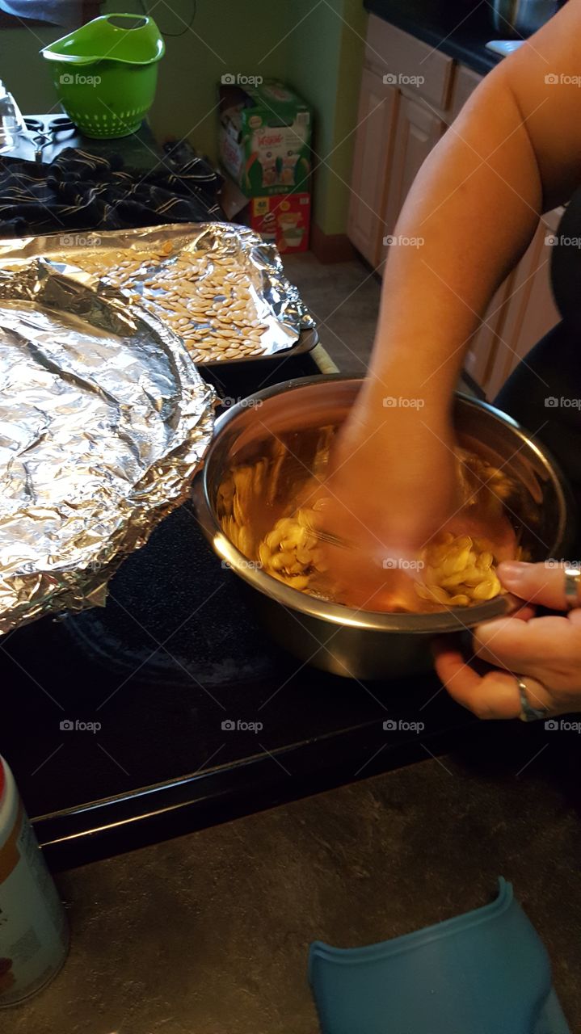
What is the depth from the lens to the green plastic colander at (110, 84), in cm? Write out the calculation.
Edge pixels: (104, 14), (104, 140)
Actual span across the line of sight ≈ 24.9 cm
Span in pixels = 140 - 14 = 126 px
Focal length ≈ 720 px
Depth = focal length × actual span / span in pixels = 720 × 24.9 / 126 = 142.3 cm
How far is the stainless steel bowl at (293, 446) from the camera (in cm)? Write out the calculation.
Edge pixels: (196, 517), (570, 517)
Actual span across the line of sight ≈ 31.4 cm
Span in pixels = 570 - 196 = 374 px
Depth = focal length × actual span / span in pixels = 720 × 31.4 / 374 = 60.4 cm
